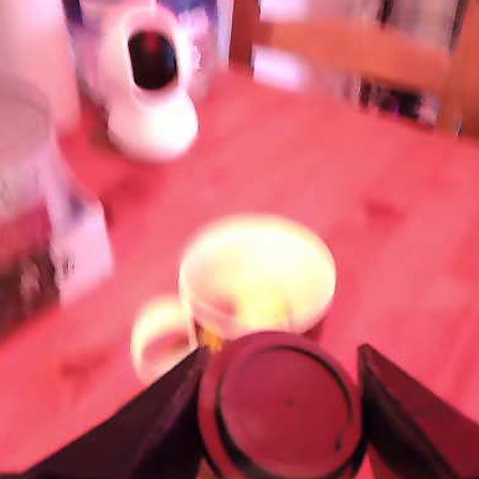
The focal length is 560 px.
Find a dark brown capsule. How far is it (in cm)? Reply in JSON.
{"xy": [279, 413], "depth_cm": 10.3}
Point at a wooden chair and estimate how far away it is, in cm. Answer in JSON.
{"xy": [469, 61], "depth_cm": 56.5}
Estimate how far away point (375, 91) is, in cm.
113.7
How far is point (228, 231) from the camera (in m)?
0.319
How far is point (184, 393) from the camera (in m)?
0.104
